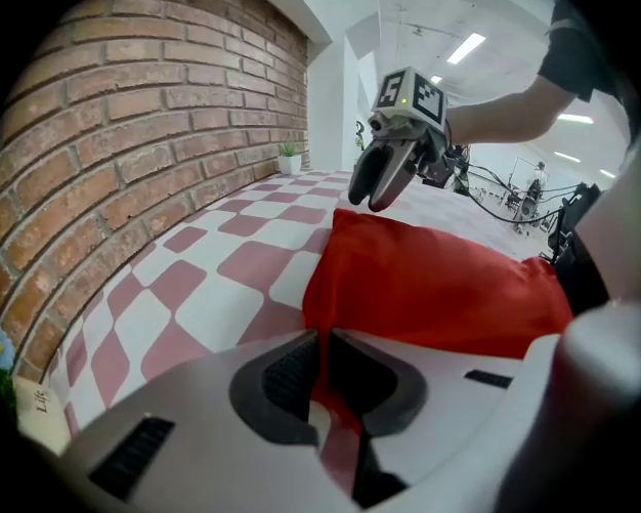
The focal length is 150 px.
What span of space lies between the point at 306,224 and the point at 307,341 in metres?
0.20

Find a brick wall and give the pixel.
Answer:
[116,147]

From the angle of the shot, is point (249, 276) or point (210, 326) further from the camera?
point (249, 276)

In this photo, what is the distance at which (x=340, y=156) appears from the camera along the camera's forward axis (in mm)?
757

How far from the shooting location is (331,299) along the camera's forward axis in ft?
0.44

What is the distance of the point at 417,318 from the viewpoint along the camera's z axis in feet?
0.41

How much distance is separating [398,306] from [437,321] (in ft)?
0.14

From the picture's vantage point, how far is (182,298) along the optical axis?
13.9cm

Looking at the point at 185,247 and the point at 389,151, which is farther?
the point at 185,247

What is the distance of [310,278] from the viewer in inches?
6.48

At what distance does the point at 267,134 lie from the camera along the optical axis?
45.6cm

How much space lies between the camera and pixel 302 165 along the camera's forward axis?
76.0 centimetres

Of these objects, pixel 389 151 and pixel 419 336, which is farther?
pixel 389 151

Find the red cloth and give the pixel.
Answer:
(433,287)

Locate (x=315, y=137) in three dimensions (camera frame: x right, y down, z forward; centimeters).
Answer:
(-2.6, -65.2, 72.6)

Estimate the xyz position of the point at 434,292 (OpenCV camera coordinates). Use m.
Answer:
(0.117, 0.037, 0.136)

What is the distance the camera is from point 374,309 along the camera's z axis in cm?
13.3

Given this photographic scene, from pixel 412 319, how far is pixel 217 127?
0.54 metres

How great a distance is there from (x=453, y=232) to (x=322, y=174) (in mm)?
465
